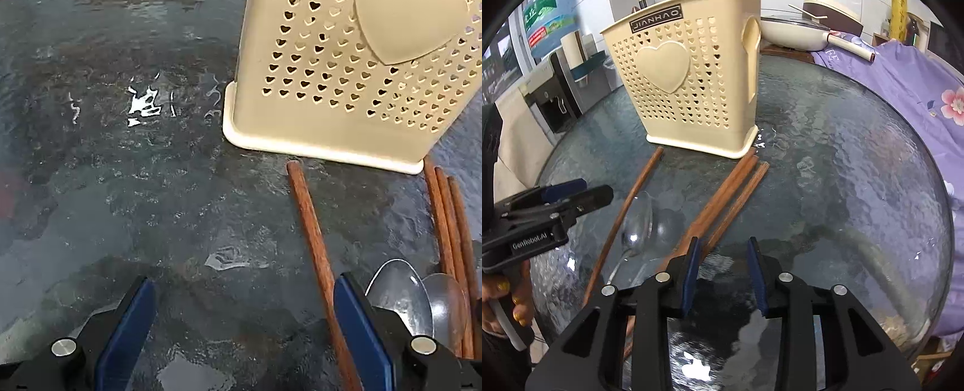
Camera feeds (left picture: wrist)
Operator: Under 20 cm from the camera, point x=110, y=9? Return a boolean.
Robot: False
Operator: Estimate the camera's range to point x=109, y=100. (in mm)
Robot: Maybe 202 mm.
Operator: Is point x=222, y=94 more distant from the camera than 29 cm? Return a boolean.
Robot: False
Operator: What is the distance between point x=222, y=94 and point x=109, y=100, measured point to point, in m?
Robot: About 0.07 m, straight-line.
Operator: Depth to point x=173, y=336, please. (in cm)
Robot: Estimated at 13 cm.
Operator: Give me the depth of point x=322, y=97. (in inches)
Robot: 7 in or so.
